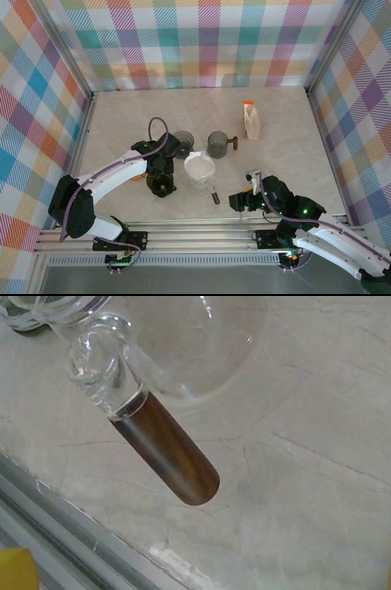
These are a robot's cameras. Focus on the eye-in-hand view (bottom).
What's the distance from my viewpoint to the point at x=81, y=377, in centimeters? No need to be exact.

15 cm.

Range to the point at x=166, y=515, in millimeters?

Close to 248 mm.

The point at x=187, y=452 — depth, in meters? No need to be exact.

It's roughly 0.18 m from the lens.

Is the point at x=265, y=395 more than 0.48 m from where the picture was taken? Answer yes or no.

no

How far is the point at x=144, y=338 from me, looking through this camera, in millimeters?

Around 284 mm.

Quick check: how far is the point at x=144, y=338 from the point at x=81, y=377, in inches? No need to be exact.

I get 6 in.

